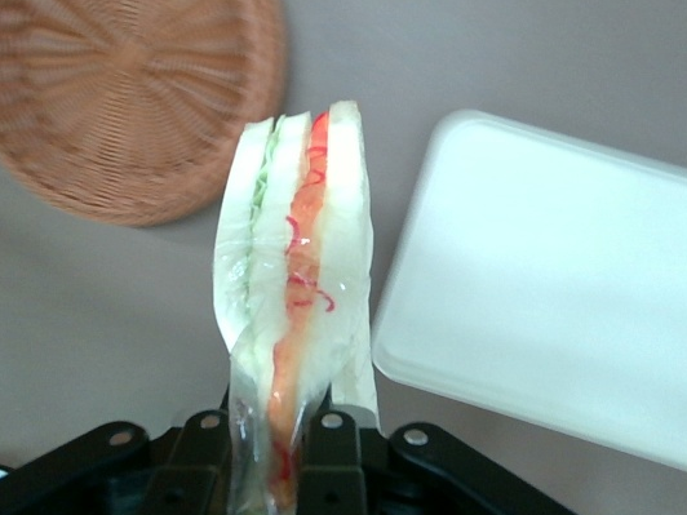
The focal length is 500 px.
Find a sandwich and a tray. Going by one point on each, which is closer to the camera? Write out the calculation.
Sandwich: at (295, 279), depth ≈ 14.2 cm
Tray: at (579, 291), depth ≈ 46.7 cm
Compare the depths: 14.2 < 46.7
Closer: sandwich
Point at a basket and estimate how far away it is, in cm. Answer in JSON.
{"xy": [114, 48], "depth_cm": 45.7}
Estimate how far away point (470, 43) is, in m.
0.44
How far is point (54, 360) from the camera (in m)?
0.54
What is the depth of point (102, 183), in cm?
46.6
